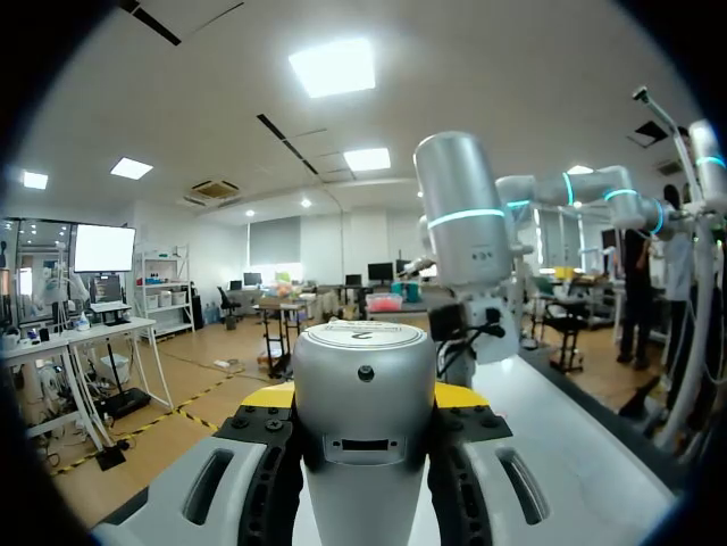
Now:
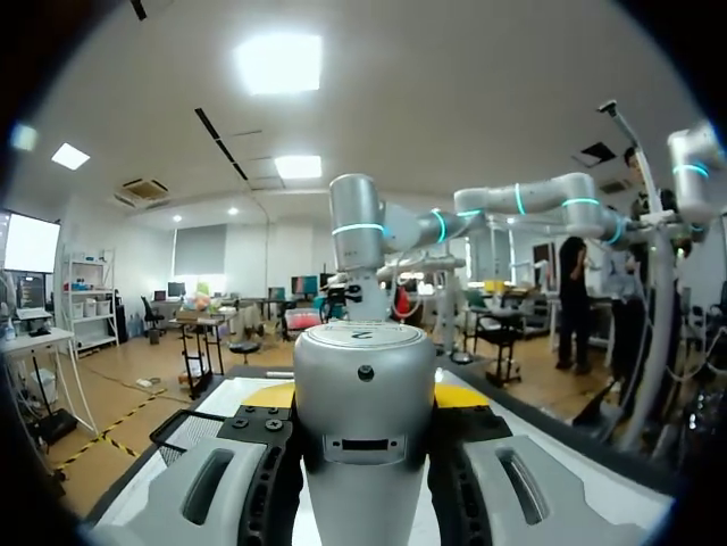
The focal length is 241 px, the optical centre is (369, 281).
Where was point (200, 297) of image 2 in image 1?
[282, 284]
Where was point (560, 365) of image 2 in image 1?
[621, 358]
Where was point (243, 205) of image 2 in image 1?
[316, 197]
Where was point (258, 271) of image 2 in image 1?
[334, 259]
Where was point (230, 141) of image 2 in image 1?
[296, 141]
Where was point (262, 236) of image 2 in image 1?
[337, 225]
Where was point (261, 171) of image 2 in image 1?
[331, 165]
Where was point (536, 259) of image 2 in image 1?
[605, 245]
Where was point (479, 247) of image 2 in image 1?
[549, 232]
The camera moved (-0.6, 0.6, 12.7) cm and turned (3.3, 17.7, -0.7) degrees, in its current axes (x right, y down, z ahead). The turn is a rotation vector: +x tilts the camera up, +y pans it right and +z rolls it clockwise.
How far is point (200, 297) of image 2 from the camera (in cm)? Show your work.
Match in image 1: (282, 284)
Lens distortion: too large to triangulate
Depth ≈ 173.6 cm
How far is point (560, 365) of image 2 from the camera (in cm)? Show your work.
Match in image 1: (621, 358)
Lens distortion: too large to triangulate
Depth ≈ 203.6 cm
